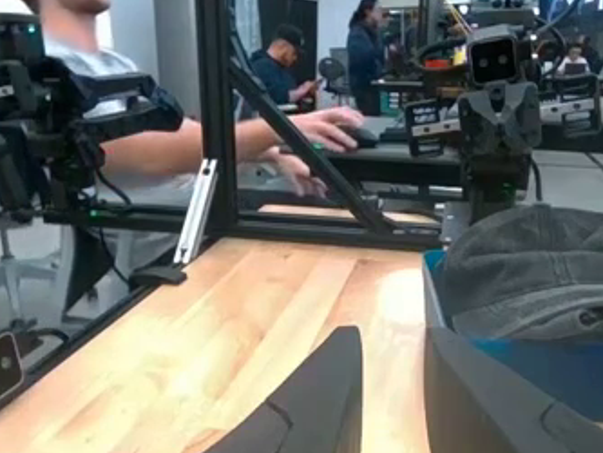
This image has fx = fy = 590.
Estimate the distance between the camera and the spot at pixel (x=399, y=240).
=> 770mm
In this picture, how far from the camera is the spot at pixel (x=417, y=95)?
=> 597mm
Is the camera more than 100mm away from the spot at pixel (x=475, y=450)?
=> no
